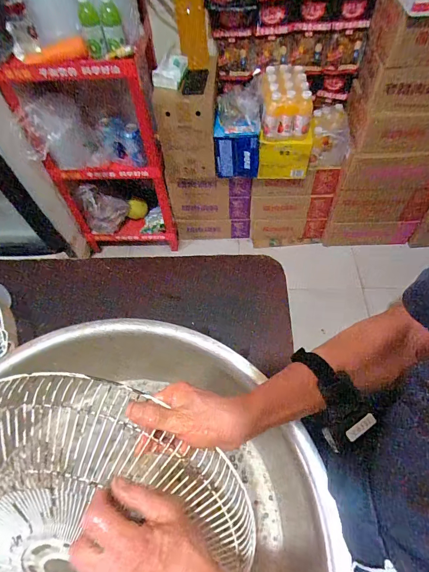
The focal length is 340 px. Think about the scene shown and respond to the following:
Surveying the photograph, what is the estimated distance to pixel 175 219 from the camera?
1.60 m

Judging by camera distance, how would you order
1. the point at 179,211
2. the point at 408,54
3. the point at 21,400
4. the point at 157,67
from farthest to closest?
the point at 179,211
the point at 157,67
the point at 408,54
the point at 21,400

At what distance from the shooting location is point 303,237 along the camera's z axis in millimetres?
1654

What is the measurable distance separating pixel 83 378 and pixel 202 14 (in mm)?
1222

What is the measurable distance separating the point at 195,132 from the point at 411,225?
3.402 feet

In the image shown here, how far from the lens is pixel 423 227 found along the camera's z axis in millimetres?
1507

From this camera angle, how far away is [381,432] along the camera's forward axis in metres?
0.37

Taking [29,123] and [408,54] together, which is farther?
[29,123]

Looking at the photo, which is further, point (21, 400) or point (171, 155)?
point (171, 155)

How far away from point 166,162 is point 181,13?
47.5 cm

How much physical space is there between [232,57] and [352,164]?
57.9 centimetres

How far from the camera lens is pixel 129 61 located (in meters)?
1.00

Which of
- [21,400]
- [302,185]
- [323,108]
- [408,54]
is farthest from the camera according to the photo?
[302,185]

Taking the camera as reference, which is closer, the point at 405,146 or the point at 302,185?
the point at 405,146

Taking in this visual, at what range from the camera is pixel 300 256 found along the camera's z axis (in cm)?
174.4

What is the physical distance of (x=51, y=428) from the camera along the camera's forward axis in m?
0.35

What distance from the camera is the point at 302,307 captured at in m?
1.53

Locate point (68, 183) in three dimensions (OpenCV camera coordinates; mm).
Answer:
(-604, -423, 1389)

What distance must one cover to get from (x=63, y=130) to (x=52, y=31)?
0.920 feet

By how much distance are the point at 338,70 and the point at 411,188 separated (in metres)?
0.55

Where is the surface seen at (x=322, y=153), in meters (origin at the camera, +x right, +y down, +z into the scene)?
(0.415, -0.510, 1.292)

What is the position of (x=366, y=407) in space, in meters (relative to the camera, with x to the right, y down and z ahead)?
(0.173, 0.138, 0.382)

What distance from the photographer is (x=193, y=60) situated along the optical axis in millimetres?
1175
